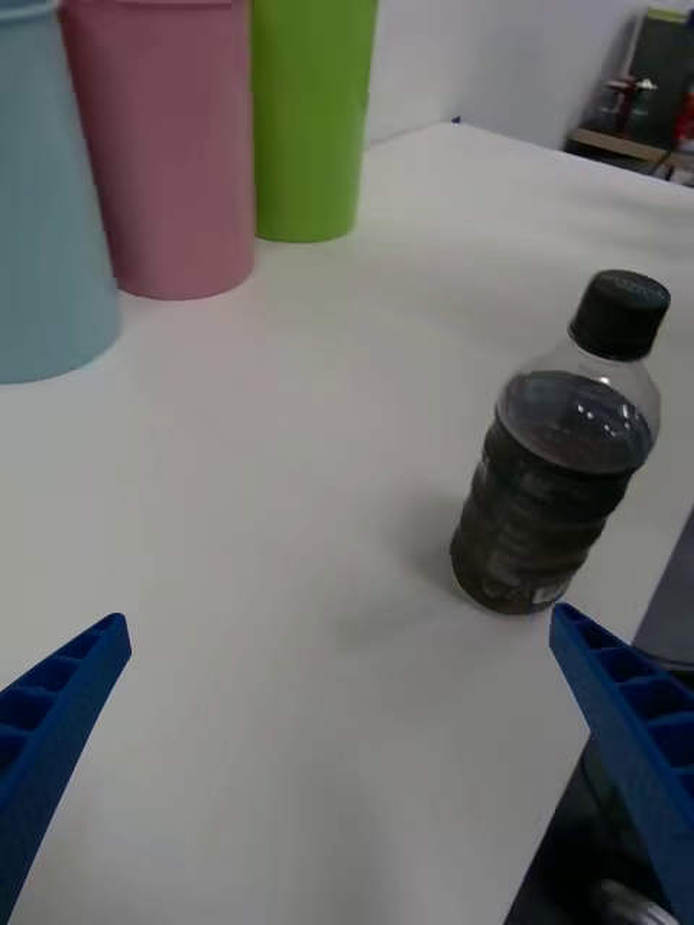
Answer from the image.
Prompt: Give three numbers, x, y, z, in cm: the position of the PET bottle relative to the camera, with axes x right, y down, z forward.
Response: (9.1, 0.2, 23.5)

